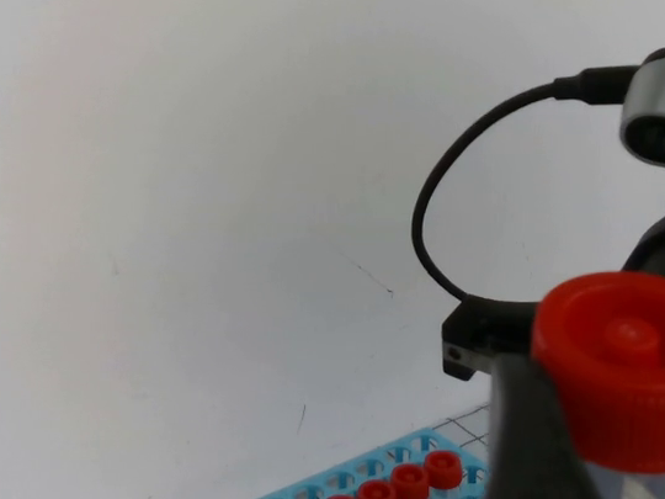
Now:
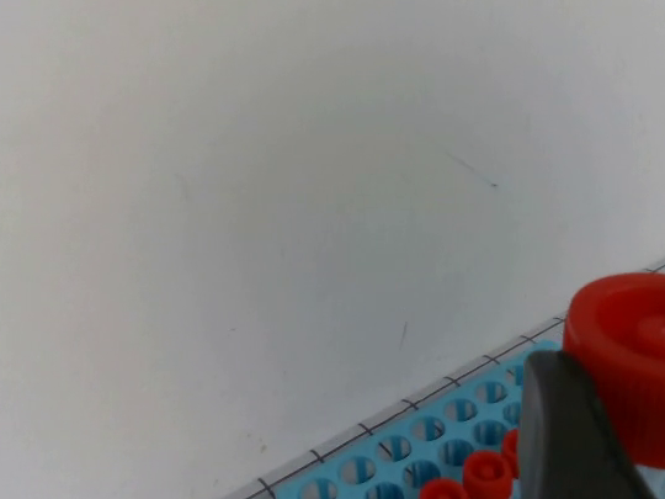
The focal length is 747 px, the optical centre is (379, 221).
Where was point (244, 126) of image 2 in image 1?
[166, 207]
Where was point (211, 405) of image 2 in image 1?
[115, 453]
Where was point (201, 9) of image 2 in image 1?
[139, 113]
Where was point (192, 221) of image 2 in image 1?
[115, 282]
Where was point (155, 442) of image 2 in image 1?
[61, 481]
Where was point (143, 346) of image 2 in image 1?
[60, 389]
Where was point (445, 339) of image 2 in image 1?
[338, 417]
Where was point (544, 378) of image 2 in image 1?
on the gripper
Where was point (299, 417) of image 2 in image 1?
[196, 475]
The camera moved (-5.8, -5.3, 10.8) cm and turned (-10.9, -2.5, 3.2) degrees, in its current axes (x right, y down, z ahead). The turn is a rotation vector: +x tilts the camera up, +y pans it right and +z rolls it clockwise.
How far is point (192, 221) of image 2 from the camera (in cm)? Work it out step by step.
Same point in image 1: (115, 282)
Lens distortion: small
Without the rotation = (115, 282) rotated by (10.9, 2.5, -3.2) degrees = (151, 153)
Parallax in y = 153 - 221 = -68 px
Pixels from centre = 153 - 221 = -68 px
Depth = (focal length * move down - pixels from centre * move ahead) / parallax = (747 * (-5.3) - (-68) * 10.8) / (-68) = (-3959.1 - (-734.4)) / (-68) = -3224.7 / (-68) = 47.4 cm
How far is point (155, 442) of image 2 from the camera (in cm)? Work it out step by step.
Same point in image 1: (61, 481)
Lens distortion: small
Without the rotation = (61, 481) rotated by (10.9, 2.5, -3.2) degrees = (123, 342)
Parallax in y = 342 - 442 = -100 px
Pixels from centre = 342 - 221 = 121 px
Depth = (focal length * move down - pixels from centre * move ahead) / parallax = (747 * (-5.3) - 121 * 10.8) / (-100) = (-3959.1 - 1306.8) / (-100) = -5265.9 / (-100) = 52.7 cm
